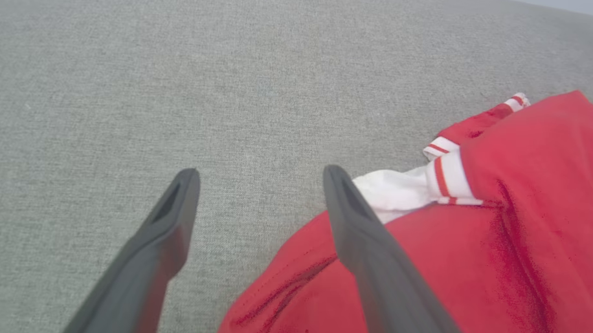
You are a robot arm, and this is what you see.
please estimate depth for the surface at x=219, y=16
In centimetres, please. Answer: Roughly 28.8 centimetres from the viewpoint.
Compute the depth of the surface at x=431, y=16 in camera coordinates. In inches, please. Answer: I'd say 13.5 inches.
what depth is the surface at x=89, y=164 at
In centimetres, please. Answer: Close to 19.0 centimetres.
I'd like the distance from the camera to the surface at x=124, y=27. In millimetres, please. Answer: 262 millimetres or so.
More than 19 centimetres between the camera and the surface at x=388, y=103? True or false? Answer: True.
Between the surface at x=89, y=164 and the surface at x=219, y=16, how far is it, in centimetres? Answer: Estimated: 18.0 centimetres.
